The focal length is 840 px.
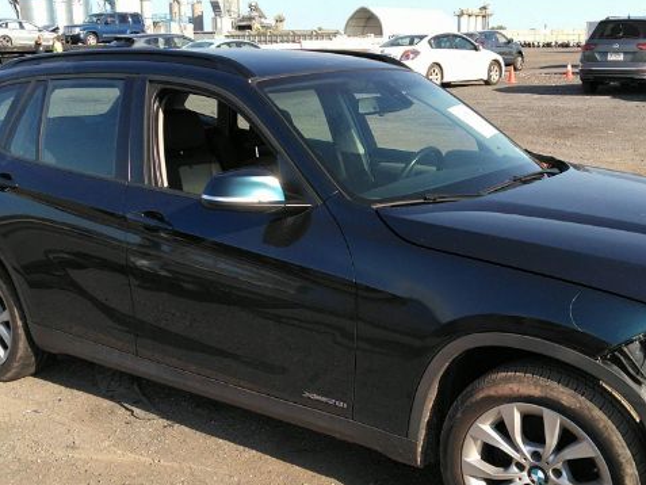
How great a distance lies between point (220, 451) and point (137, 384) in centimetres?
105

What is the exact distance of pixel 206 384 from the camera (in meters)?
3.83

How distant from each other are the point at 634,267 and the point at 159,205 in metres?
2.09

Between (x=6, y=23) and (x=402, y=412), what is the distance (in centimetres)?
3999

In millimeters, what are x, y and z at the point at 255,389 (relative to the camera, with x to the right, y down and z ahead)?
(-295, 641, 3644)

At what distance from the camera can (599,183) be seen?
3985 mm

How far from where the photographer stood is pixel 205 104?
13.8ft

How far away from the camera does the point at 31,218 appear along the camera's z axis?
14.4ft

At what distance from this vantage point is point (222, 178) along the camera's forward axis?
3.44m

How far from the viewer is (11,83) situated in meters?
4.87

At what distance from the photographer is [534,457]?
2948 millimetres

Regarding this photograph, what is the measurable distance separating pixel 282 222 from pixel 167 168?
85 cm

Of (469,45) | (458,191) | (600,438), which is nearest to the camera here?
(600,438)

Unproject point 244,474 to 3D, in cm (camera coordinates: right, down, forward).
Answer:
(-36, 106, 379)

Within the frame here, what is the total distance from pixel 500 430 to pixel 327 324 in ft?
2.58

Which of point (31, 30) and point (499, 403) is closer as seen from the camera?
point (499, 403)

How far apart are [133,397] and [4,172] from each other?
4.58ft

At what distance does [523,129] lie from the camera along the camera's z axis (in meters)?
15.2

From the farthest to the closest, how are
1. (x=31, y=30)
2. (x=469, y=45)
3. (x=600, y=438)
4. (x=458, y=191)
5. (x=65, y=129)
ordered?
1. (x=31, y=30)
2. (x=469, y=45)
3. (x=65, y=129)
4. (x=458, y=191)
5. (x=600, y=438)

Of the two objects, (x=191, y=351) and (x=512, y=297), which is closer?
(x=512, y=297)

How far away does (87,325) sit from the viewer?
14.1 ft

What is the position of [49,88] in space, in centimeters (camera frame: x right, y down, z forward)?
(-147, -82, 462)

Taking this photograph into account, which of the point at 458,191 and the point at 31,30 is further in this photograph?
the point at 31,30
